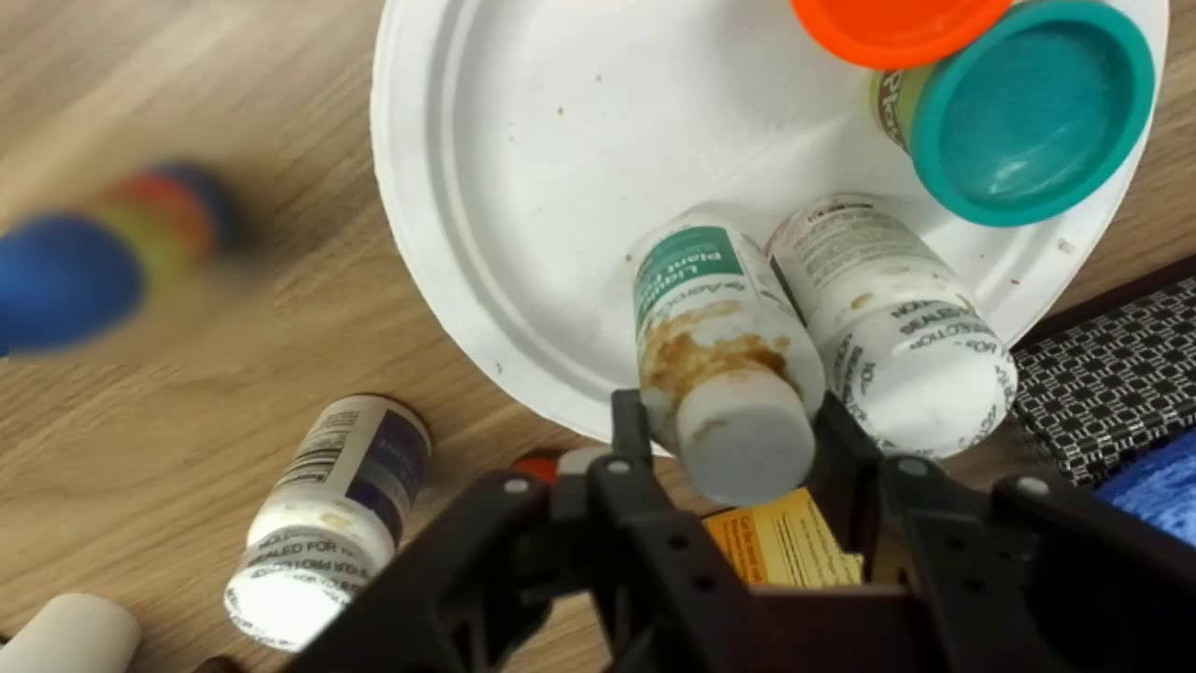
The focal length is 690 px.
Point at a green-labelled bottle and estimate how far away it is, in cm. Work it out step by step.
Position in the image: (715, 308)
Edge pixels: (645, 405), (800, 319)
Size in the image = sqrt((800 - 645)**2 + (405 - 319)**2) = 177 px
Real size ~ 4.1 cm
Distance = focal length * real size / size in the image = 690 * 4.1 / 177 = 16.0 cm
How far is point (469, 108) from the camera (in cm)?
19.6
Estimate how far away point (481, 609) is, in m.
0.099
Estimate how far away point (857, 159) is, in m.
0.215
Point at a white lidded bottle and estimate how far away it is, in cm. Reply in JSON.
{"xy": [874, 290], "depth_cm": 16.6}
